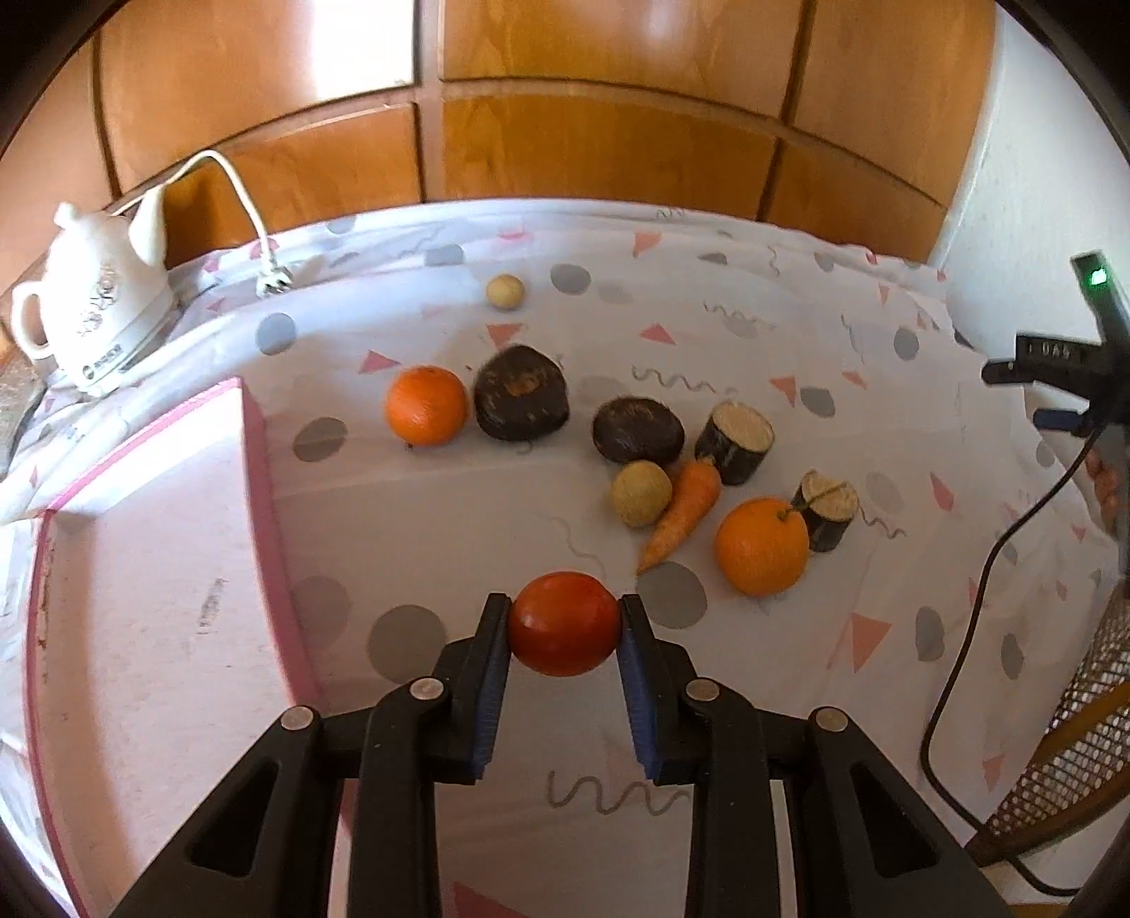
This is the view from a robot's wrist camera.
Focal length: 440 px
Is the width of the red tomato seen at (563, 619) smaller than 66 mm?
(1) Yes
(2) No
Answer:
1
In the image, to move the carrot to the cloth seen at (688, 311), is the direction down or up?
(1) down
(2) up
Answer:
2
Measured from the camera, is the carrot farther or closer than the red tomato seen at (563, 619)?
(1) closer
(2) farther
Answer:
2
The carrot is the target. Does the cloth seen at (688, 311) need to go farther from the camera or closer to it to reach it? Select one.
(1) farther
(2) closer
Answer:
2
